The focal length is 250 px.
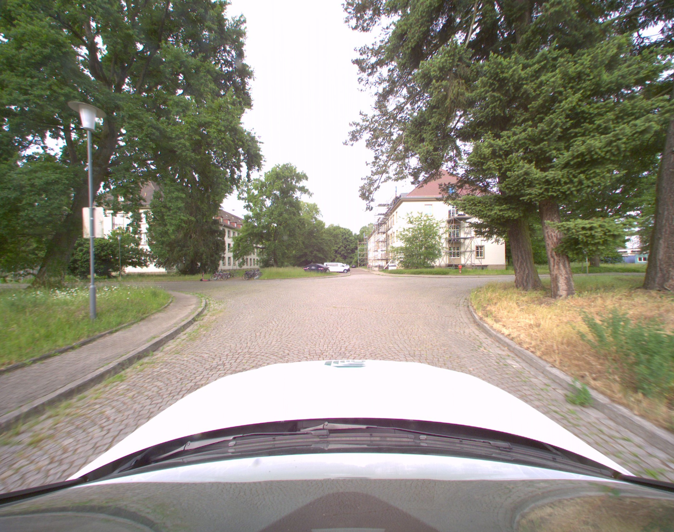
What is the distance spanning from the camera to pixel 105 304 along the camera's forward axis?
714cm

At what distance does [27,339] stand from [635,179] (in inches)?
704

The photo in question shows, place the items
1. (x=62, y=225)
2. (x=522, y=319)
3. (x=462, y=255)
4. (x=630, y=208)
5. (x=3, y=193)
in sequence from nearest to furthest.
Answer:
(x=522, y=319) < (x=630, y=208) < (x=3, y=193) < (x=62, y=225) < (x=462, y=255)

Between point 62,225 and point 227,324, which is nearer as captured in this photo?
point 227,324

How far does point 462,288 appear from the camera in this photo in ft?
50.3

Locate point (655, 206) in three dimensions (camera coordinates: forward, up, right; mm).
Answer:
(6778, 1543, 8445)

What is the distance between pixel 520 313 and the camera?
20.3ft

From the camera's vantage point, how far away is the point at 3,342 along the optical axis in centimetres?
440

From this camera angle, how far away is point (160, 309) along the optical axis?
8.72 metres

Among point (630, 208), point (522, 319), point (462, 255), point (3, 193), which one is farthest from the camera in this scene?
point (462, 255)

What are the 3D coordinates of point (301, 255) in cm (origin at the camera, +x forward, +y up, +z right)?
(7600, 267, -1214)

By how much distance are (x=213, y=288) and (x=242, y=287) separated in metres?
2.13

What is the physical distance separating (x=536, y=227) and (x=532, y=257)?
1002 inches

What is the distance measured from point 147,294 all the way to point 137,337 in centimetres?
637

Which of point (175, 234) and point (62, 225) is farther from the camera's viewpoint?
point (62, 225)

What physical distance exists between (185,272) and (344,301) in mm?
34330

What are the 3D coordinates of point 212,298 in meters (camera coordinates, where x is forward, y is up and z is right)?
(13.39, -1.77, -6.86)

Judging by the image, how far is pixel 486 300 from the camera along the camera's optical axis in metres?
8.09

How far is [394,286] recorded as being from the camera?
672 inches

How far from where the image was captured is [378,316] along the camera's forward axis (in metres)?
7.21

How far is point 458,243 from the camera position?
136ft

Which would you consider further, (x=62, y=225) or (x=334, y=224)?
(x=334, y=224)

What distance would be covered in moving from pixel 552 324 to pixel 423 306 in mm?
4266
